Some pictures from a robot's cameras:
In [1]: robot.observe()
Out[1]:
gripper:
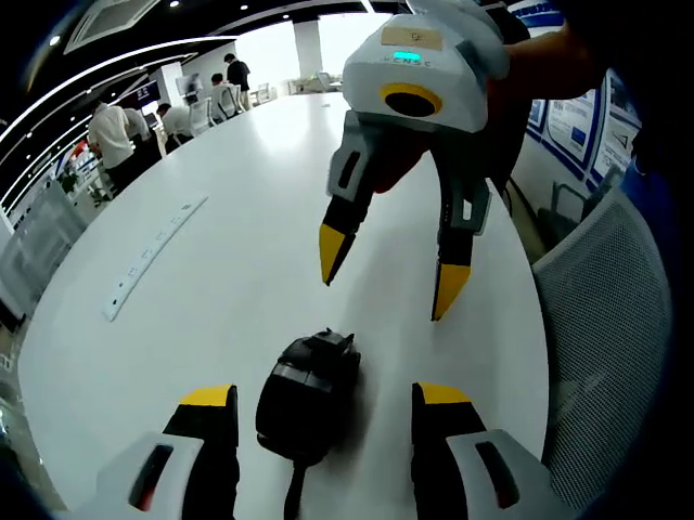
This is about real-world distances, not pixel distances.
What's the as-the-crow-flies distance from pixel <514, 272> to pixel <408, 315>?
0.167m

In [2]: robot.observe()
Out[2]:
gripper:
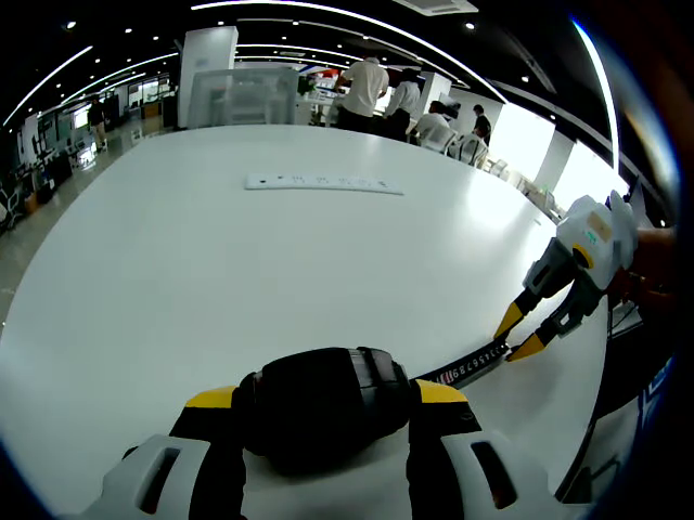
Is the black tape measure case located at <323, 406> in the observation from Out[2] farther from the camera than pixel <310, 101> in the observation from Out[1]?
no

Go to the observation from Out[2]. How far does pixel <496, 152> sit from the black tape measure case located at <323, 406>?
4.985m

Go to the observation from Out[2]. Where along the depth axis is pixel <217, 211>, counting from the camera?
0.262m

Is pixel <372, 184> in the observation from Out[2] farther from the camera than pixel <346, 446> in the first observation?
yes

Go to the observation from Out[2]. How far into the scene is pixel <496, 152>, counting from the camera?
3.141m

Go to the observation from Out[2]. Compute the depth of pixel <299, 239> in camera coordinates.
0.248m

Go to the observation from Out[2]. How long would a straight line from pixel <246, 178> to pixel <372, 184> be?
0.215m

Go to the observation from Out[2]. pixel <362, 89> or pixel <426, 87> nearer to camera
pixel <362, 89>

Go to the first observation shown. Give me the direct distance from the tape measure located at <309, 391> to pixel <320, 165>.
0.417m

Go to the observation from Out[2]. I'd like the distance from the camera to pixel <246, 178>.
0.333m

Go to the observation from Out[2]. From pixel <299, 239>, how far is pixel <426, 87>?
4.504m

